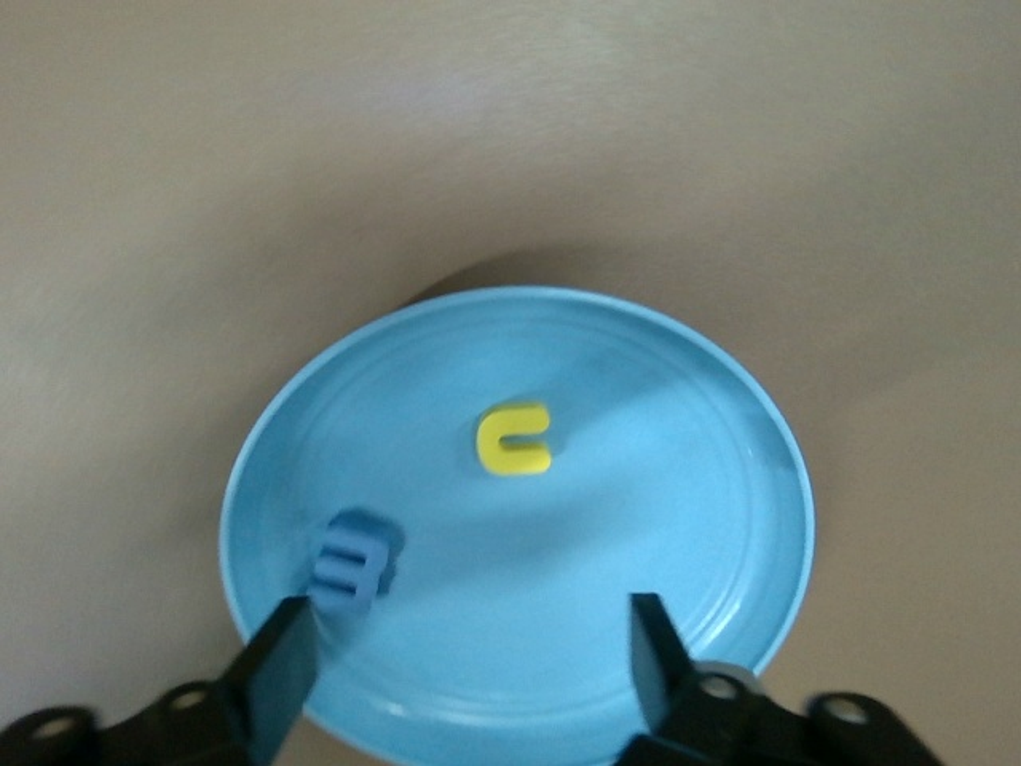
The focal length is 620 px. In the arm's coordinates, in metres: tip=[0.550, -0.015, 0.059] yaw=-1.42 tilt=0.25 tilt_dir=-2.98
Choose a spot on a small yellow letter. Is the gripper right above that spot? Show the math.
Small yellow letter: pixel (509, 436)
Where the gripper would land: (481, 492)
Offset right in the image: about 0.010 m
Offset up in the image: about 0.023 m
Image right, in the arm's axes = (cos(yaw), sin(yaw)) = (cos(-1.42), sin(-1.42)) = (0.150, -0.989)
Image up, in the arm's axes = (-sin(yaw), cos(yaw)) = (0.989, 0.150)
Move = offset right * image right + offset up * image up = 0.010 * (0.150, -0.989) + 0.023 * (0.989, 0.150) = (0.024, -0.006) m
Goal = tip + move = (0.550, -0.015) + (0.024, -0.006) = (0.574, -0.021) m
Distance to move = sqrt(0.024^2 + (-0.006)^2) = 0.025 m
Lined up (within 0.02 m)? 0.025 >= 0.02, so no
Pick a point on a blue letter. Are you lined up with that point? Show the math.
Blue letter: pixel (351, 562)
Where the gripper would land: (481, 492)
Offset right in the image: about -0.047 m
Offset up in the image: about -0.024 m
Image right, in the arm's axes = (cos(yaw), sin(yaw)) = (cos(-1.42), sin(-1.42)) = (0.150, -0.989)
Image up, in the arm's axes = (-sin(yaw), cos(yaw)) = (0.989, 0.150)
Move = offset right * image right + offset up * image up = -0.047 * (0.150, -0.989) + (-0.024) * (0.989, 0.150) = (-0.031, 0.043) m
Goal = tip + move = (0.550, -0.015) + (-0.031, 0.043) = (0.519, 0.028) m
Distance to move = sqrt((-0.031)^2 + 0.043^2) = 0.053 m
Lined up (within 0.02 m)? 0.053 >= 0.02, so no
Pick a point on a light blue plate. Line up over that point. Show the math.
Light blue plate: pixel (670, 479)
Where the gripper would land: (481, 492)
Offset right in the image: about 0.067 m
Offset up in the image: about 0.005 m
Image right, in the arm's axes = (cos(yaw), sin(yaw)) = (cos(-1.42), sin(-1.42)) = (0.150, -0.989)
Image up, in the arm's axes = (-sin(yaw), cos(yaw)) = (0.989, 0.150)
Move = offset right * image right + offset up * image up = 0.067 * (0.150, -0.989) + 0.005 * (0.989, 0.150) = (0.015, -0.066) m
Goal = tip + move = (0.550, -0.015) + (0.015, -0.066) = (0.565, -0.081) m
Distance to move = sqrt(0.015^2 + (-0.066)^2) = 0.068 m
Lined up to begin with (within 0.02 m)? 0.068 >= 0.02, so no
